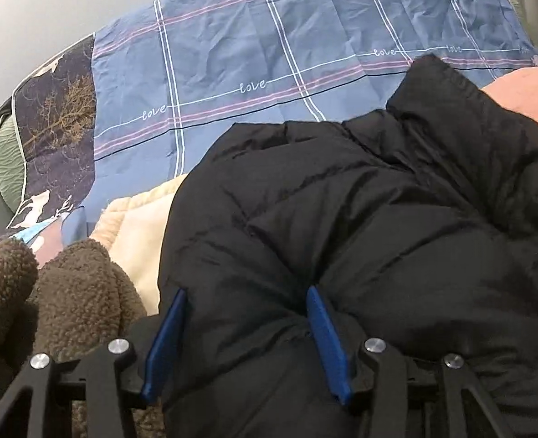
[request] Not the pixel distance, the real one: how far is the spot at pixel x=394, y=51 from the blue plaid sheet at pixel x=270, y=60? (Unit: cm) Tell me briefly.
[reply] approx 33.1 centimetres
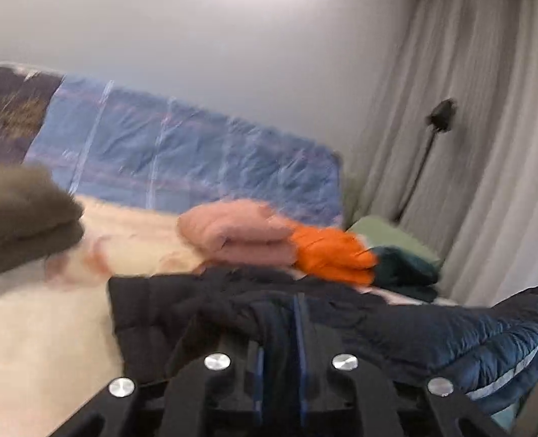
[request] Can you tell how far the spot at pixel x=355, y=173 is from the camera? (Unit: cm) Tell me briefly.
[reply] The depth is 204.8 centimetres.
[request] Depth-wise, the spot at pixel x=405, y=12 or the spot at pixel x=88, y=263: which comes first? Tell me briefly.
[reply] That's the spot at pixel x=88, y=263.
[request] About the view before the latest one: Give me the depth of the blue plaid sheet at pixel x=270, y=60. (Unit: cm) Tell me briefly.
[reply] The blue plaid sheet at pixel x=270, y=60 sits about 61.0 centimetres away.
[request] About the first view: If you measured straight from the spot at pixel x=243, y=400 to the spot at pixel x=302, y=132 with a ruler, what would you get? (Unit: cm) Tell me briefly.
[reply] approx 17.4 centimetres
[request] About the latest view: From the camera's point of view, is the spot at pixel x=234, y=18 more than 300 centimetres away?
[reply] No.
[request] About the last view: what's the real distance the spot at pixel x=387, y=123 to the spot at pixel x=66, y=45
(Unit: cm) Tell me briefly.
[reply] Approximately 193.9 centimetres.
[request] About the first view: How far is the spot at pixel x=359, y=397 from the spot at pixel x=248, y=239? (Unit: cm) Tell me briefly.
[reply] I get 8.9 centimetres.
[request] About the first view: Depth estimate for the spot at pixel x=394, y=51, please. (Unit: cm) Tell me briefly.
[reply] 58.4 centimetres from the camera.
